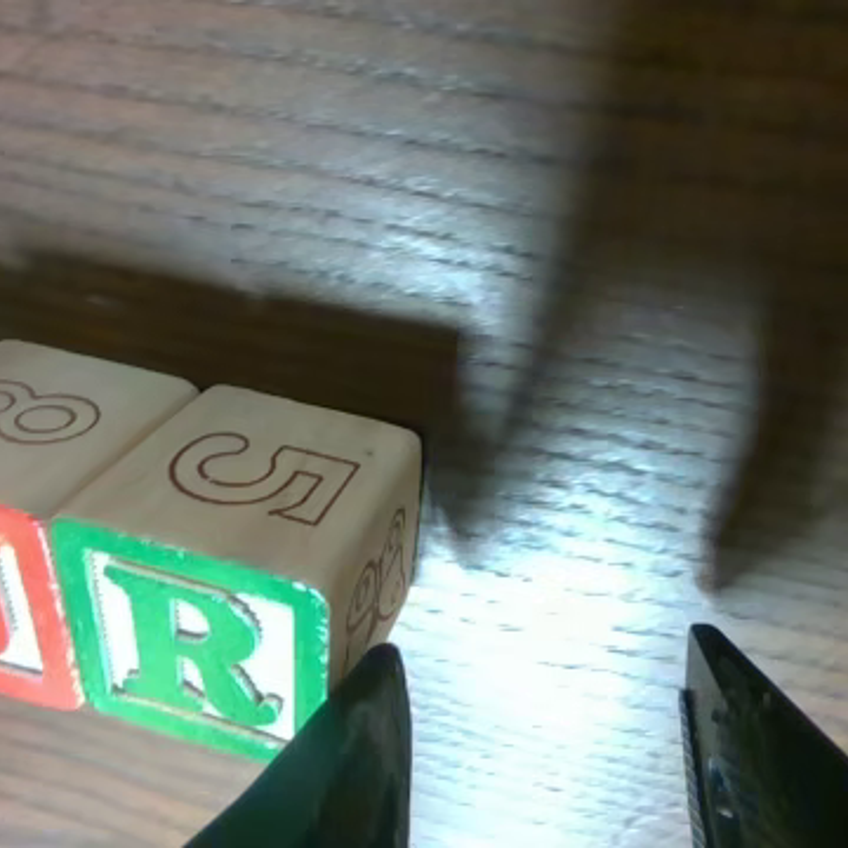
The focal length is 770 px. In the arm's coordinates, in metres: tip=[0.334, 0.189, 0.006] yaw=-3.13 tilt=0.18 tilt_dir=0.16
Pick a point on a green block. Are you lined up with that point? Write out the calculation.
Green block: pixel (199, 632)
Going straight down, the gripper lands at: (545, 612)
Error right in the image ≈ -0.032 m
Error up in the image ≈ 0.019 m (as if seen from straight overhead; perspective puts the point's pixel below the landing spot)
Image right, in the arm's axes = (cos(yaw), sin(yaw)) = (cos(-3.13), sin(-3.13)) = (-1.000, -0.012)
Image up, in the arm's axes = (-sin(yaw), cos(yaw)) = (0.012, -1.000)
Move = error right × image right + error up × image up = -0.032 × (-1.000, -0.012) + 0.019 × (0.012, -1.000) = (0.032, -0.019) m
Target = tip + move = (0.334, 0.189) + (0.032, -0.019) = (0.366, 0.170) m
Length of the move = √(0.032² + (-0.019)²) = 0.037 m
Lined up (within 0.02 m)? 0.037 ≥ 0.02, so no
